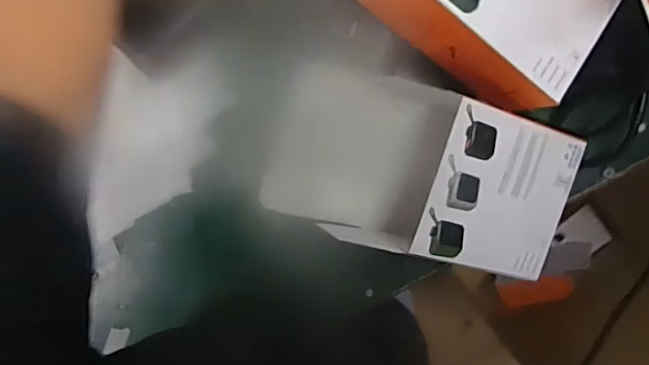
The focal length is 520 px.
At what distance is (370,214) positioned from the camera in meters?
0.357

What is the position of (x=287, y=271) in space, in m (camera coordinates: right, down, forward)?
(-0.032, 0.078, 0.451)

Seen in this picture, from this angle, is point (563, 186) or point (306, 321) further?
point (306, 321)

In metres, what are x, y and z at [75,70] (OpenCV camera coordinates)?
(-0.105, -0.047, 0.218)

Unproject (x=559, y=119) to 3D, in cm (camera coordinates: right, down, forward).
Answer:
(17.3, -4.6, 37.9)

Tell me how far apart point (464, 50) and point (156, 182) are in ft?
0.814

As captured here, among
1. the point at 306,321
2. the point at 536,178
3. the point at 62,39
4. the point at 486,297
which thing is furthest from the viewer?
the point at 486,297

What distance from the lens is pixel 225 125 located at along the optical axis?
0.412 metres

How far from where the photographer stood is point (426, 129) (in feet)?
1.132

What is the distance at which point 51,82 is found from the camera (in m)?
0.209

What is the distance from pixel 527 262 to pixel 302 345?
0.683 feet

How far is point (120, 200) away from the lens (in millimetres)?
398

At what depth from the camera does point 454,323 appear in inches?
44.34

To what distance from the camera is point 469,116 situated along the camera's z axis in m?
0.295

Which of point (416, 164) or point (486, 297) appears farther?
point (486, 297)

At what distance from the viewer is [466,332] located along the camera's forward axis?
111.2 cm

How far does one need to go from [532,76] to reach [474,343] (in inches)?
36.70

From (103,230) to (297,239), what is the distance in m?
0.157

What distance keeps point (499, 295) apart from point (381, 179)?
82.4 cm

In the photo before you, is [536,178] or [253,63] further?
[253,63]

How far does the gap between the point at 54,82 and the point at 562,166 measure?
29.2 centimetres

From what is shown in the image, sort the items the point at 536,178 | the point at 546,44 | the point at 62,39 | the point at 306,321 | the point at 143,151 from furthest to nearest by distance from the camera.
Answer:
the point at 306,321 → the point at 143,151 → the point at 536,178 → the point at 546,44 → the point at 62,39

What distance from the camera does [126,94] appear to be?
15.16 inches
